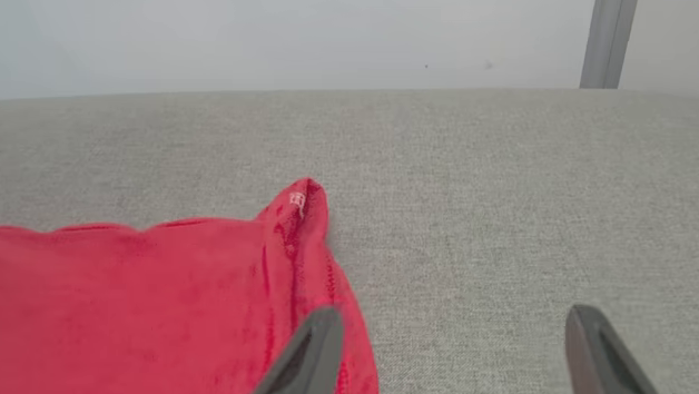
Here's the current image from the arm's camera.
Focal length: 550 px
Question: Distance between the surface at (92,141) and the surface at (534,391) please
Measure in m.
Answer: 0.30

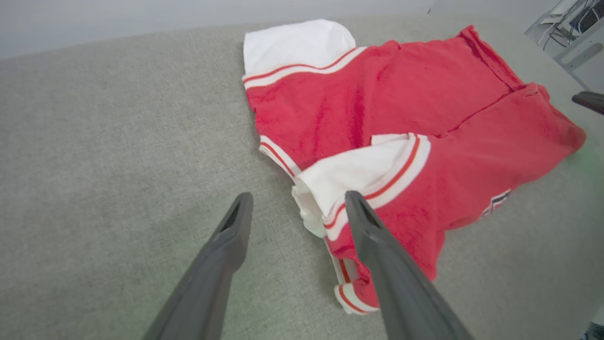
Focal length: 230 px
Question: Distance between the surface at (148,54) and the surface at (280,209) please
Measure in m.
Answer: 0.22

